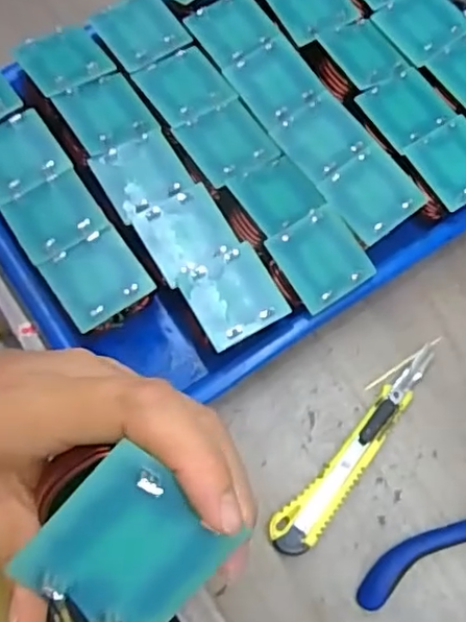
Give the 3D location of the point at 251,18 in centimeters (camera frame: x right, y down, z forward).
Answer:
(1.4, -18.0, 41.3)

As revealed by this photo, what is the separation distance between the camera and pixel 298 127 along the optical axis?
385mm

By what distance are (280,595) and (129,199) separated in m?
0.231

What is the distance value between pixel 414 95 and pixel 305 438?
215 mm

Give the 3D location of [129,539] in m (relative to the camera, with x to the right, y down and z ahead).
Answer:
(-0.027, 0.060, 0.171)

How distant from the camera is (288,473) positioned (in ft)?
1.170

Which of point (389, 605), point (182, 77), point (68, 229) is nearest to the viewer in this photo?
point (389, 605)

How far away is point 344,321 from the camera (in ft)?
1.268

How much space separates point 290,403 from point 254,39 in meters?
0.220

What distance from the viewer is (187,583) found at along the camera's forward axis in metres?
0.176

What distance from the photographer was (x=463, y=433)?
35.8 centimetres

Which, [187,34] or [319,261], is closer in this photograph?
[319,261]

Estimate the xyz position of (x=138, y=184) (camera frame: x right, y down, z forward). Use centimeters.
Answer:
(-5.1, -7.0, 37.6)

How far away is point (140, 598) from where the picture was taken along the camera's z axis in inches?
6.92

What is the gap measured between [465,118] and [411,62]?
5.2 cm

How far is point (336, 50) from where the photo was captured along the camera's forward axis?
402mm

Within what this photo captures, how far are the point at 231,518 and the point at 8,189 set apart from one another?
10.74 inches

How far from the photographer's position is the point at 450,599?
0.327 metres

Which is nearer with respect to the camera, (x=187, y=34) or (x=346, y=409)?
(x=346, y=409)

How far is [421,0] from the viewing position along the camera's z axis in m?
0.411

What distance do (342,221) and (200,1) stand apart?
17.1cm

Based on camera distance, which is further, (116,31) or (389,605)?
(116,31)

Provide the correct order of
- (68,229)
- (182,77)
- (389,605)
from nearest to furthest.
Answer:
(389,605)
(68,229)
(182,77)
